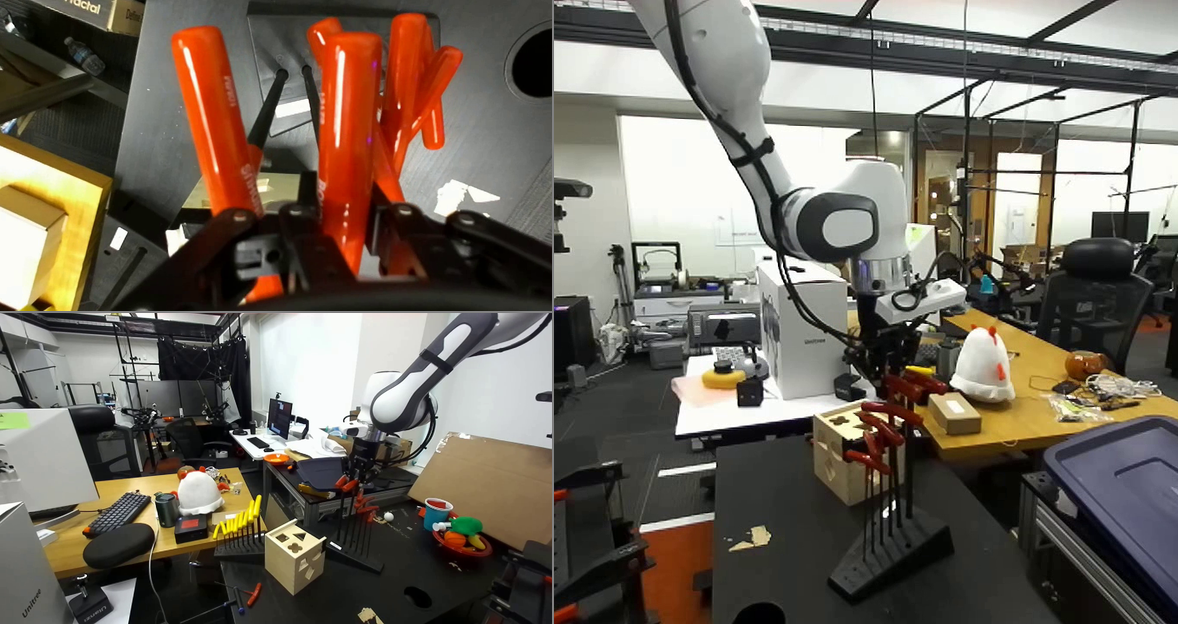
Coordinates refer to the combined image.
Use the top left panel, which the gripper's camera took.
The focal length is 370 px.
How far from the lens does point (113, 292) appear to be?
1.345 ft

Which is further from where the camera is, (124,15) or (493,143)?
(124,15)

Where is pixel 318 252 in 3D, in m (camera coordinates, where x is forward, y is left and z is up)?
(0.098, -0.011, -0.026)

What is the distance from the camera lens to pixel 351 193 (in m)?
0.14

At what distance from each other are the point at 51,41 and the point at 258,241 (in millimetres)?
1430

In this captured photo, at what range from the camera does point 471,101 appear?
425 millimetres

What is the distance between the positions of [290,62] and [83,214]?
0.35 meters

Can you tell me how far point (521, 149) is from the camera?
440 mm

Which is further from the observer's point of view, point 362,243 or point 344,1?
point 344,1

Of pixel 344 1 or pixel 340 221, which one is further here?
pixel 344 1

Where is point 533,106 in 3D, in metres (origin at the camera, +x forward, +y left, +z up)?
(0.421, -0.288, 0.055)

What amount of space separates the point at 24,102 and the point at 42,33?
19.49 inches

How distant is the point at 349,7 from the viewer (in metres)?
0.40

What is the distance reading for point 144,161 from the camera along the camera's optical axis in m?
0.49

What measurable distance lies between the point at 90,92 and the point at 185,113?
85.4 cm

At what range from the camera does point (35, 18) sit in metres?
1.22

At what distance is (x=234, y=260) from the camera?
0.11m
